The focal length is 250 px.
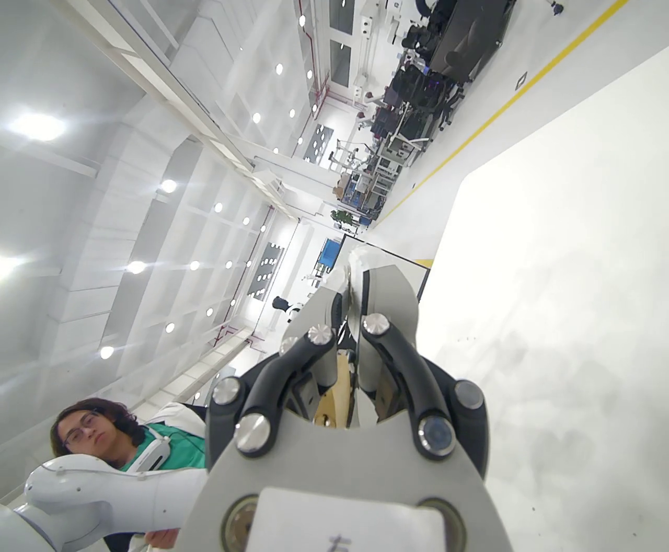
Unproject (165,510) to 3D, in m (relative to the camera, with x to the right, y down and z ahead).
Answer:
(-0.301, 0.411, 0.387)

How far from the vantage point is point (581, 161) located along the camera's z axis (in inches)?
11.01

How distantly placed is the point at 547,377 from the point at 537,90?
93.62 inches

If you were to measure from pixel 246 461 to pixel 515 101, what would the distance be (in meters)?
2.814

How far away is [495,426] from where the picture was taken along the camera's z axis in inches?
10.68

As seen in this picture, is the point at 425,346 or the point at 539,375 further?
the point at 425,346

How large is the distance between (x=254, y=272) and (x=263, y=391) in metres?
6.673

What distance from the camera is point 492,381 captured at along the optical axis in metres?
0.301

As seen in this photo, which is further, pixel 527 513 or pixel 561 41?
pixel 561 41

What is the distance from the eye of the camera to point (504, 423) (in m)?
0.261

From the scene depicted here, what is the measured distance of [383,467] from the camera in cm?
5.8

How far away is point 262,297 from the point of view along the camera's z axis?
21.034 feet

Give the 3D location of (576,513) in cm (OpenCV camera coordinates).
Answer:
(16.9, 17.8, 16.3)

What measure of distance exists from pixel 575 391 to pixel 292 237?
6398 mm

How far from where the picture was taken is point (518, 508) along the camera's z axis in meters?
0.209

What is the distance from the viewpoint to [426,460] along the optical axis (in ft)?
0.192

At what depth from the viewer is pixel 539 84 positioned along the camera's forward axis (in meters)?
1.728

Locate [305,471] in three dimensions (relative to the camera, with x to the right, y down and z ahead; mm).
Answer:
(-9, 49, 59)

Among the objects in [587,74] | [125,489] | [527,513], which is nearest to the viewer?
[527,513]

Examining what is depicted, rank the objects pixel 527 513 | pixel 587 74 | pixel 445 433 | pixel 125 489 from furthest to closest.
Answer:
pixel 587 74 → pixel 125 489 → pixel 527 513 → pixel 445 433

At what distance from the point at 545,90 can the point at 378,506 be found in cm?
241.2

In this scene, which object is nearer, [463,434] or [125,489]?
[463,434]
